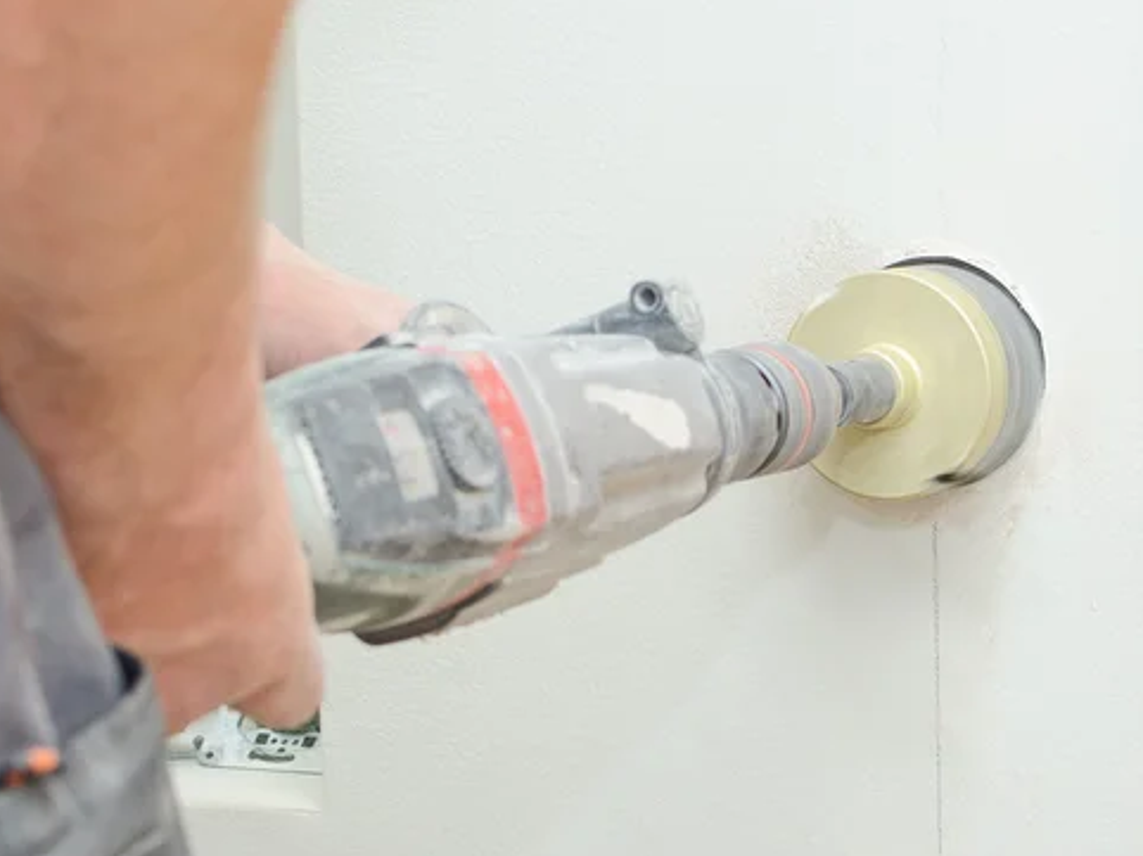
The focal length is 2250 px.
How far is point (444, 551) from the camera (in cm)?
55.7
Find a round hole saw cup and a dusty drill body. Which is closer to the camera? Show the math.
Round hole saw cup: at (933, 375), depth ≈ 75.6 cm
Dusty drill body: at (534, 454), depth ≈ 56.9 cm
Depths: 56.9 < 75.6
Answer: dusty drill body
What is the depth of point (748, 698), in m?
0.81
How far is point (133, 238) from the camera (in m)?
0.42
